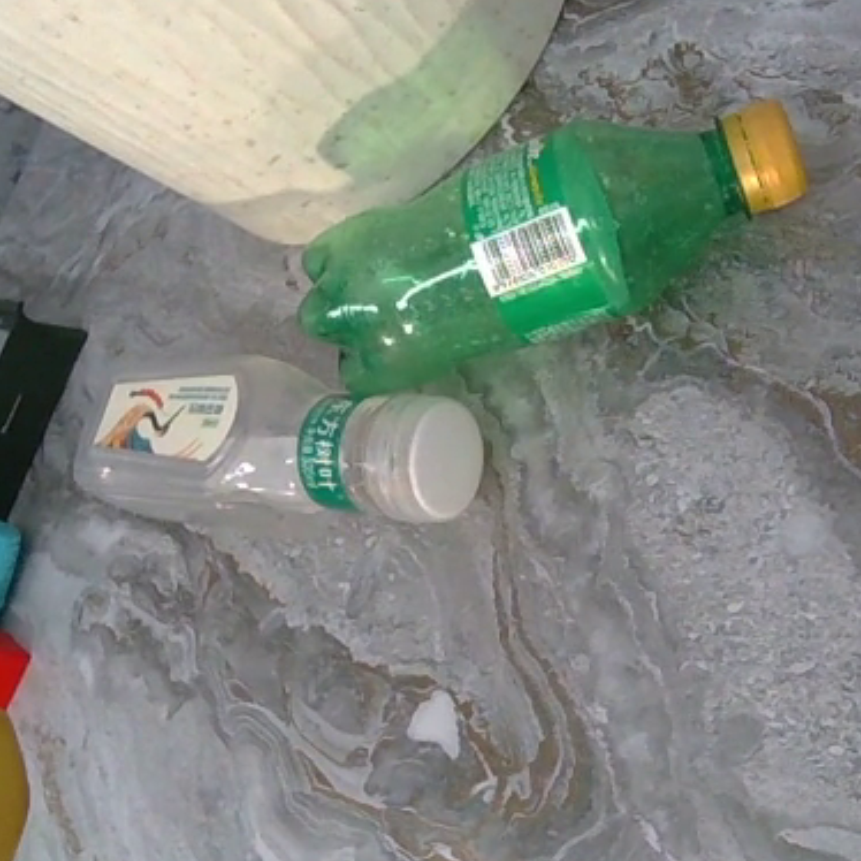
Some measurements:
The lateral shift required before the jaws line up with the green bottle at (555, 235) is 0.027m right.
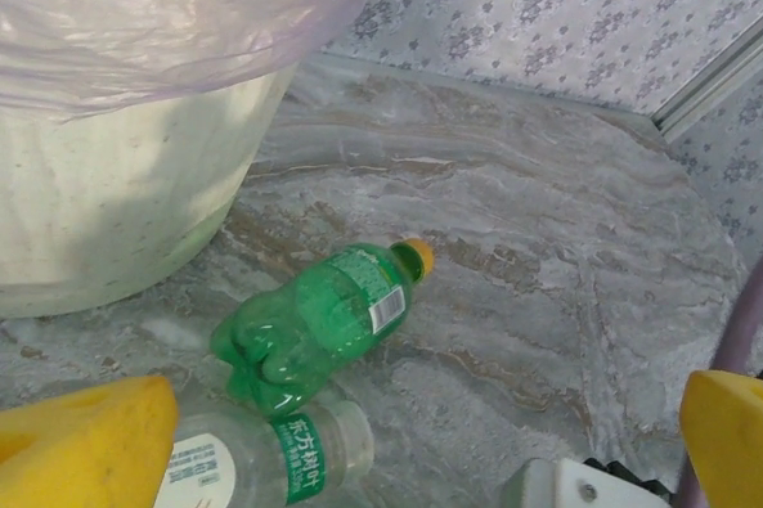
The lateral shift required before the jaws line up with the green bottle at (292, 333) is 0.065m left.
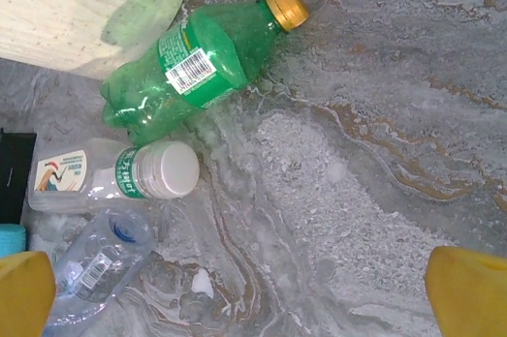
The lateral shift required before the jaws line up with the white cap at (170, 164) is 0.045m left.
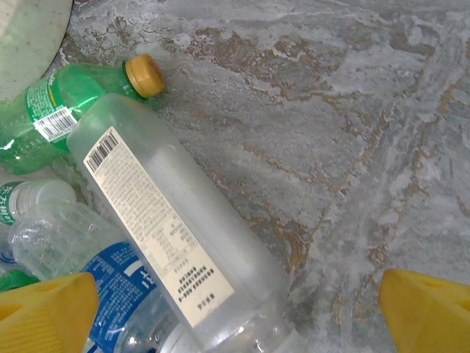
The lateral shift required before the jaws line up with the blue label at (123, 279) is 0.070m left.
